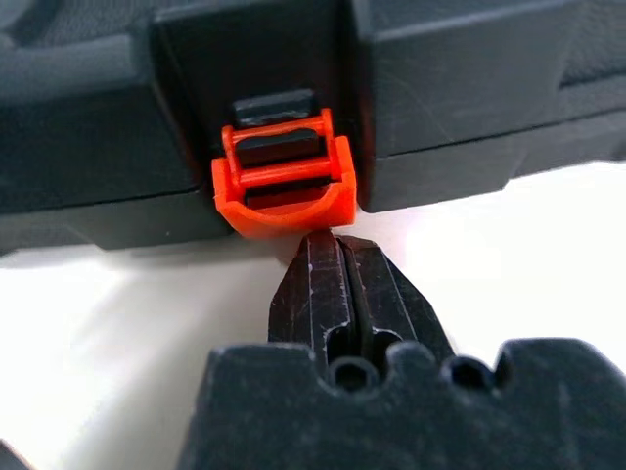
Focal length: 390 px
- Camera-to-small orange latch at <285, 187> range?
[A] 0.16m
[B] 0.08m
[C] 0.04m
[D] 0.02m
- B
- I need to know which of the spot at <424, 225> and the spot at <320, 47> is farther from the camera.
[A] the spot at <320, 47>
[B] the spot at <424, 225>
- B
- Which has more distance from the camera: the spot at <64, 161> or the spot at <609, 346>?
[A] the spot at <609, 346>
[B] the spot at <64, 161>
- A
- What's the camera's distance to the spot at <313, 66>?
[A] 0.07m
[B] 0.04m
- A
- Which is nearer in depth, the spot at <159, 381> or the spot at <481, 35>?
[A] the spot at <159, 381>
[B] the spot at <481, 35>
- B
